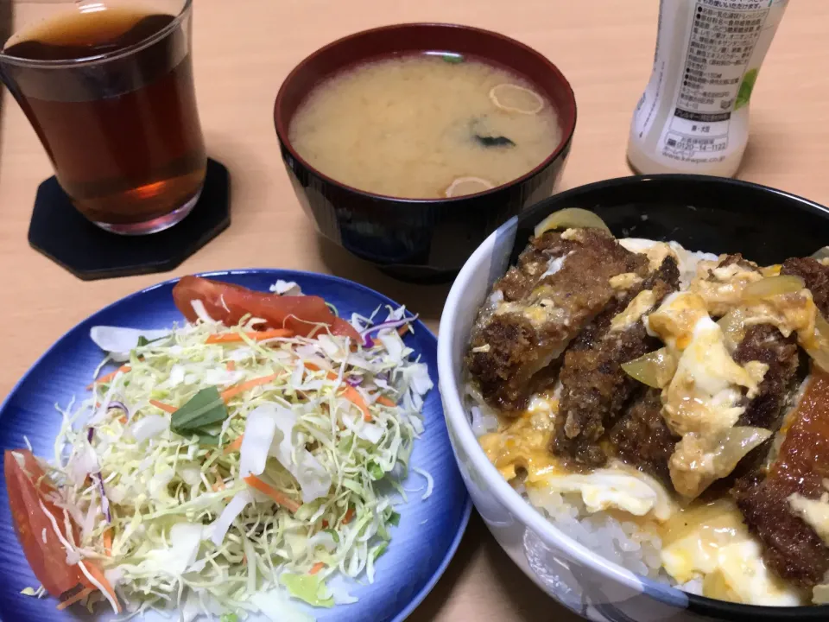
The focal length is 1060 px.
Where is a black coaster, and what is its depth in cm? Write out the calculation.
Position in the image: (120, 249)
Edges: (30, 244), (229, 221)
Size in pixels = √((229 - 30)² + (244 - 221)²) = 200 px
Actual size ≈ 8.5 cm
Depth = focal length · actual size / size in pixels = 1060 · 8.5 / 200 = 45.0 cm
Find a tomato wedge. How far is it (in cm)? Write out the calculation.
Position in the image: (257, 306)
Edges: (173, 290), (359, 333)
Size in pixels = √((359 - 173)² + (333 - 290)²) = 191 px
Actual size ≈ 7.4 cm
Depth = focal length · actual size / size in pixels = 1060 · 7.4 / 191 = 41.1 cm
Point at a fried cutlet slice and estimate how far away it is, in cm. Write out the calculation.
Position in the image: (604, 367)
Edges: (564, 457), (667, 257)
Size in pixels = √((667 - 564)² + (457 - 257)²) = 225 px
Actual size ≈ 6.8 cm
Depth = focal length · actual size / size in pixels = 1060 · 6.8 / 225 = 32.0 cm
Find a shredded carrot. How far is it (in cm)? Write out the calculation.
Position in the image: (249, 335)
Edges: (205, 341), (293, 332)
Size in pixels = √((293 - 205)² + (341 - 332)²) = 88 px
Actual size ≈ 3.4 cm
Depth = focal length · actual size / size in pixels = 1060 · 3.4 / 88 = 41.0 cm
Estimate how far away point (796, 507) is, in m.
0.296
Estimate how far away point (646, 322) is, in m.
0.318
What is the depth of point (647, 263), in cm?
33.9
